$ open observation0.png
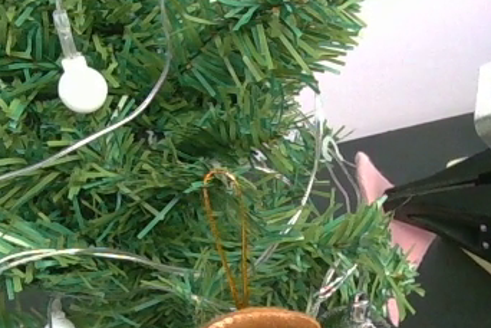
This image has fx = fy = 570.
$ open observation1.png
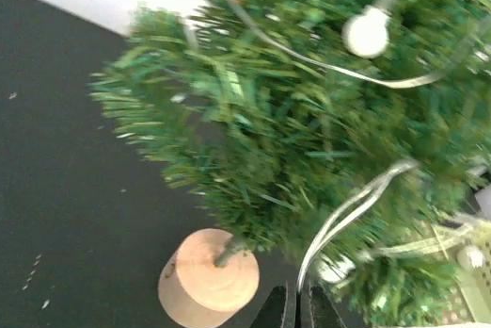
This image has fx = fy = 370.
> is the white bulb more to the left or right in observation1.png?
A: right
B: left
A
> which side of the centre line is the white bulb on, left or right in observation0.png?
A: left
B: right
A
